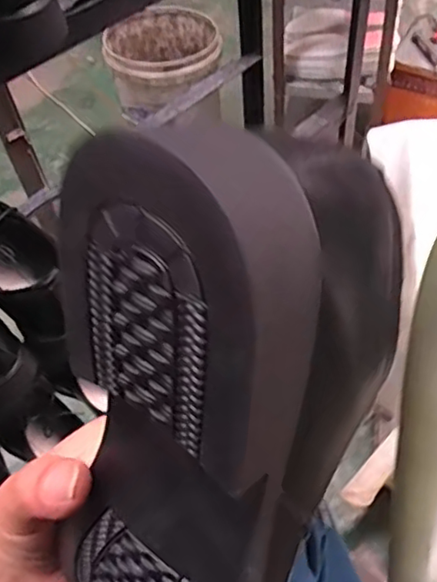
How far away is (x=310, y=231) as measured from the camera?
0.485ft

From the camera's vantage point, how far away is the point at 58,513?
0.227 m

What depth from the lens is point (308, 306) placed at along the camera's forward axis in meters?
0.150

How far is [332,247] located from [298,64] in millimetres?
1398

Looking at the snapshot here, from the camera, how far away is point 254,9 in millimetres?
910

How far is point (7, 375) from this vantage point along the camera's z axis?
603 millimetres

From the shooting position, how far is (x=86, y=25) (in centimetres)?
48.5

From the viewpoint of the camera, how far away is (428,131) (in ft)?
4.346

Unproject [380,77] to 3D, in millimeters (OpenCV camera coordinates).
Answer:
(378, -498, 1394)

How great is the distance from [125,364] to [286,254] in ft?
0.214

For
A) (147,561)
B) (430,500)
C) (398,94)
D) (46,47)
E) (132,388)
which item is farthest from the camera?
(398,94)

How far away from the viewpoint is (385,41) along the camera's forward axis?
4.360 ft

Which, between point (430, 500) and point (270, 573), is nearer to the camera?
point (270, 573)

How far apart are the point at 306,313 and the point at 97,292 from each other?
2.42 inches

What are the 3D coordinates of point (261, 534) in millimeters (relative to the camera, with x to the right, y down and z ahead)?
(13, 74, 184)

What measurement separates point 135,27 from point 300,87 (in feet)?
1.793

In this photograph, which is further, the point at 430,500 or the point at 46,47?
the point at 46,47

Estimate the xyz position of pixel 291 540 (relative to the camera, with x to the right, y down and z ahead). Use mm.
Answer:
(25, 86, 208)

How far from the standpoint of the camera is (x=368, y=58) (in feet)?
4.515

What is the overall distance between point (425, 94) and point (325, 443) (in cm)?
155.2

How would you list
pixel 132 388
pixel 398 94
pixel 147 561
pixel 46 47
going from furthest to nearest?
pixel 398 94 > pixel 46 47 > pixel 147 561 > pixel 132 388

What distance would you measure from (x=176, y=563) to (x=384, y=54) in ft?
4.467

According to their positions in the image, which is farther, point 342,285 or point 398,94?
point 398,94
